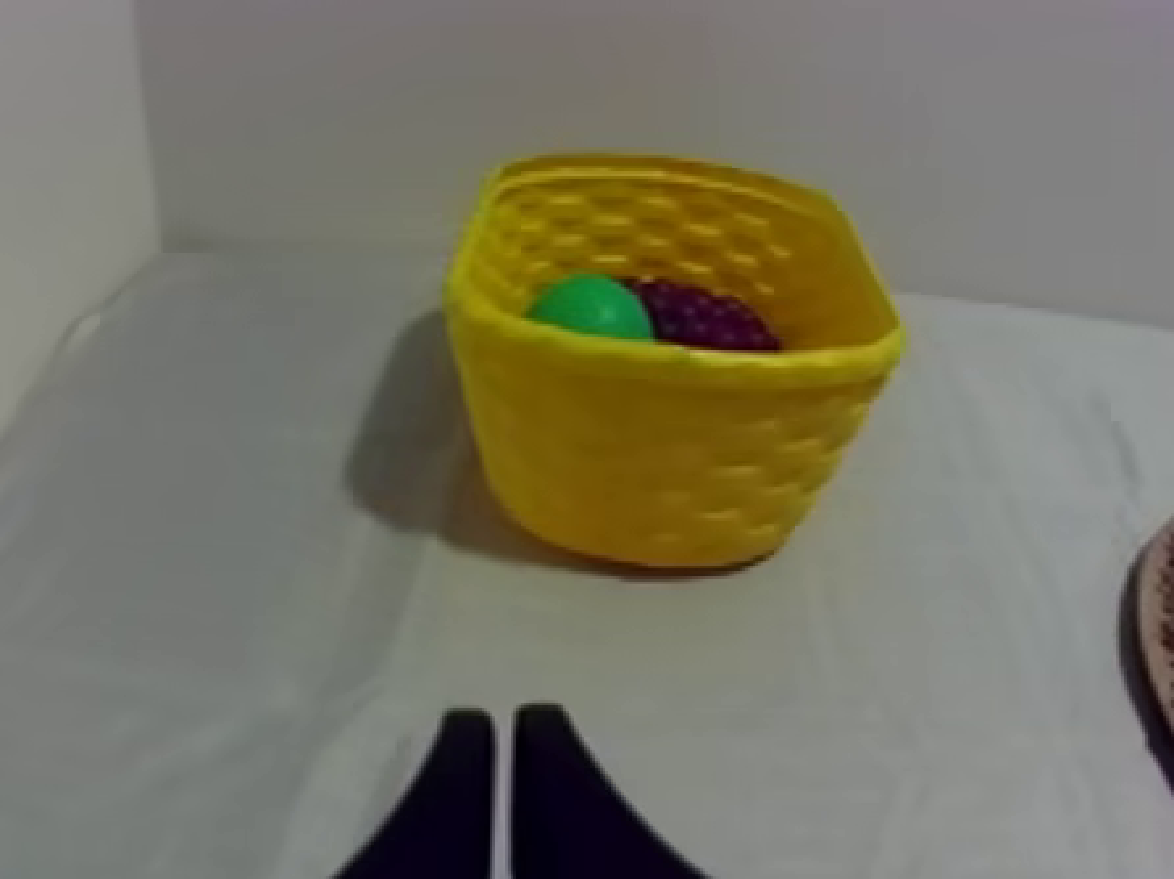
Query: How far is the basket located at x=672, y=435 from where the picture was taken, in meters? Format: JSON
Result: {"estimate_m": 0.380}
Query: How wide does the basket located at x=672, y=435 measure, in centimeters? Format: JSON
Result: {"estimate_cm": 17.6}
